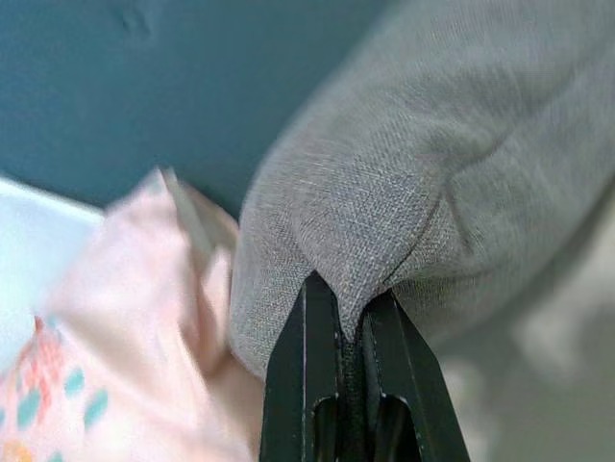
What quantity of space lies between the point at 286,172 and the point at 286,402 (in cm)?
7.2

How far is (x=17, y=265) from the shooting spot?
0.457 m

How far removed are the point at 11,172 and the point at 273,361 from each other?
0.513 meters

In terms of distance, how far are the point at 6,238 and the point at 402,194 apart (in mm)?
519

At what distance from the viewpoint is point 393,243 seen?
0.082 m

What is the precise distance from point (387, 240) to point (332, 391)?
0.033 meters

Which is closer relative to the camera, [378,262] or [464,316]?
[378,262]

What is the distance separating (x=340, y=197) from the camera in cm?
9.4

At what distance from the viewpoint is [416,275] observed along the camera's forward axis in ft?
0.282

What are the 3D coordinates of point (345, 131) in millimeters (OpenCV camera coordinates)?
(11, -27, 113)

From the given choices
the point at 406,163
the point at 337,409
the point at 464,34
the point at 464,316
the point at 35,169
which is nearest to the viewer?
the point at 337,409

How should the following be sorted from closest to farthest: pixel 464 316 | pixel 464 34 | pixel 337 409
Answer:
pixel 337 409
pixel 464 316
pixel 464 34

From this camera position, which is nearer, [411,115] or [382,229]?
[382,229]

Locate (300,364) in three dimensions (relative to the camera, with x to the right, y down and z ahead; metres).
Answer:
(-0.001, 0.025, 0.071)

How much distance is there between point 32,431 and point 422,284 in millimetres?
270

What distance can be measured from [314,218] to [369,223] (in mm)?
17

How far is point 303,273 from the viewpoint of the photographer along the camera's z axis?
0.106 m

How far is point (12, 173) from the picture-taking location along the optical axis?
450 mm

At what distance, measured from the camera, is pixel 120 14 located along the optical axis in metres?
0.477

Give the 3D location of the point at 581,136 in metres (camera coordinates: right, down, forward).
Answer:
(0.098, -0.032, 0.137)

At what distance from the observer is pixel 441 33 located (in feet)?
0.458

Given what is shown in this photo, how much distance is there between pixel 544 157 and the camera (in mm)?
126
